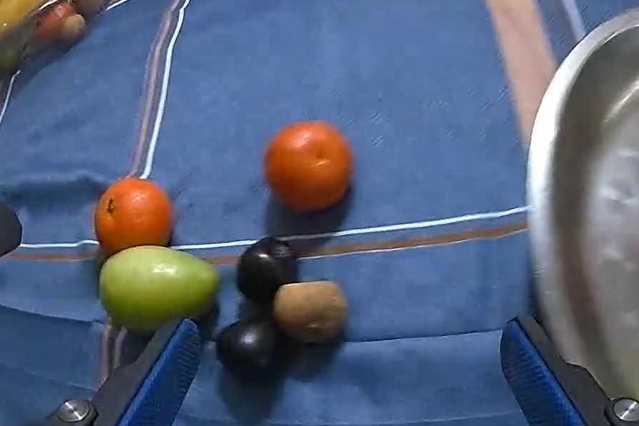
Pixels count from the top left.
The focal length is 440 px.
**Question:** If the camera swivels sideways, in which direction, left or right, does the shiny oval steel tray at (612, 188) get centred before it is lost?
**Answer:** right

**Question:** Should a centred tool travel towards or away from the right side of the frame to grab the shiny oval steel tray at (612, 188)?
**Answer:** towards

